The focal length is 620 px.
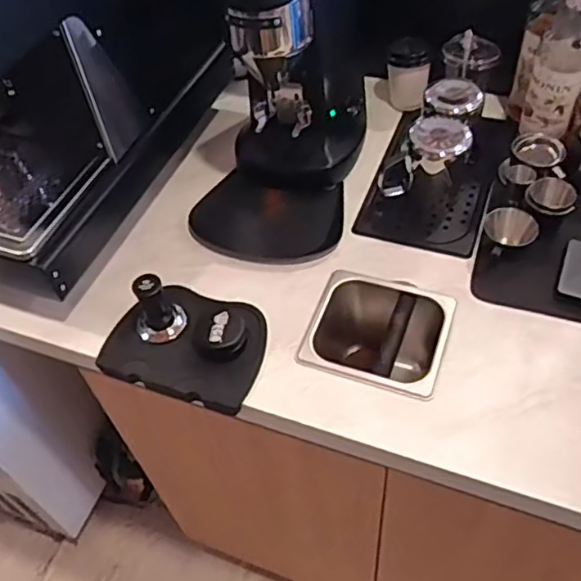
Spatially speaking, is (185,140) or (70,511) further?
(70,511)

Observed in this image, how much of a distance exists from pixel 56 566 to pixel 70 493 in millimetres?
239

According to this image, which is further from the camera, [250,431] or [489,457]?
[250,431]

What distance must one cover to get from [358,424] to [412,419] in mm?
63

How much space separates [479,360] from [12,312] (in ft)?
2.041

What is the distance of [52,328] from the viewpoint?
82.7cm

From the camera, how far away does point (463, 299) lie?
81.2 centimetres

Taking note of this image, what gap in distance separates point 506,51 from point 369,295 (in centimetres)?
45.8

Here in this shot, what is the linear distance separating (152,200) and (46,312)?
0.782 feet

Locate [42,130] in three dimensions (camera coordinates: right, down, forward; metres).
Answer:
(-0.371, -0.240, 0.920)

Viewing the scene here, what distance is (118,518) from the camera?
1.495 metres

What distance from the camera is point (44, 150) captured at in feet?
3.066

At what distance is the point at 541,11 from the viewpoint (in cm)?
88.9

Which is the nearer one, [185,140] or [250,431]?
[250,431]

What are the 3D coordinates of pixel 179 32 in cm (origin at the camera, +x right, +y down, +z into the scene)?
(-16.7, -38.8, 92.2)

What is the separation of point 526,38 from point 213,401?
695 millimetres

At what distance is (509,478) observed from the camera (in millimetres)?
662

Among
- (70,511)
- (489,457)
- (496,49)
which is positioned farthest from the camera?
(70,511)

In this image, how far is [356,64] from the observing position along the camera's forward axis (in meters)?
0.955

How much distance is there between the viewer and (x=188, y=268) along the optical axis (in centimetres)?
87.2

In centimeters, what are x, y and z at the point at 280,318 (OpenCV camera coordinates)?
(-1.4, 3.7, 81.3)

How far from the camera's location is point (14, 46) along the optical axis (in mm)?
653

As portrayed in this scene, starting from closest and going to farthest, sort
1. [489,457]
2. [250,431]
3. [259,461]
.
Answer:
[489,457] → [250,431] → [259,461]
